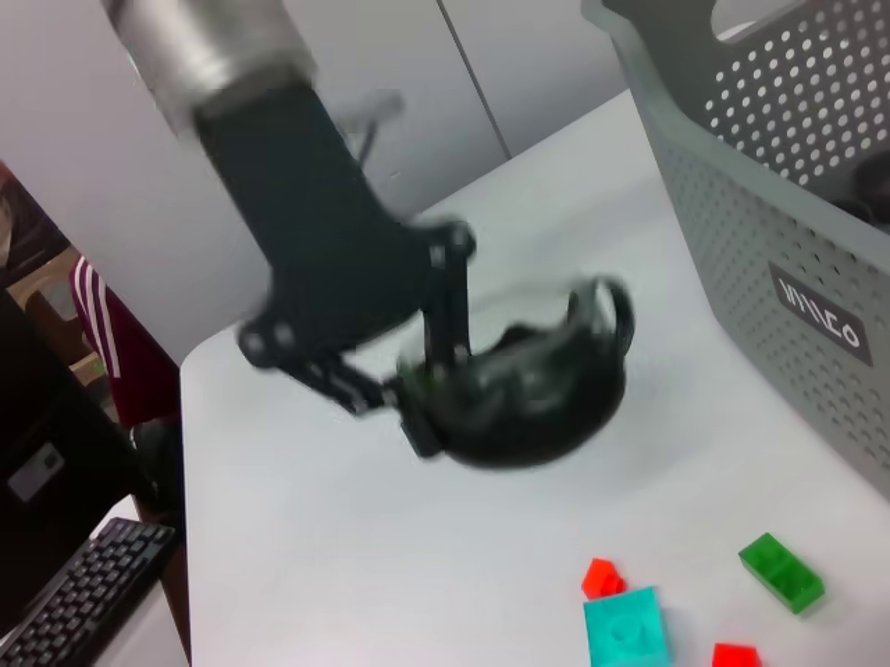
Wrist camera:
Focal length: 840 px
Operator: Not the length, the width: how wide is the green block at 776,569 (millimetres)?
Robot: about 16 millimetres
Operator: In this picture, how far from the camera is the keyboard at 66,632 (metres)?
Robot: about 0.802 metres
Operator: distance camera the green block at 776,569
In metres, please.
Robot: about 0.340 metres
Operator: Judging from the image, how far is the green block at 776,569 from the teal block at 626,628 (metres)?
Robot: about 0.065 metres
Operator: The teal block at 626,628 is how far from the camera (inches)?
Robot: about 13.8 inches
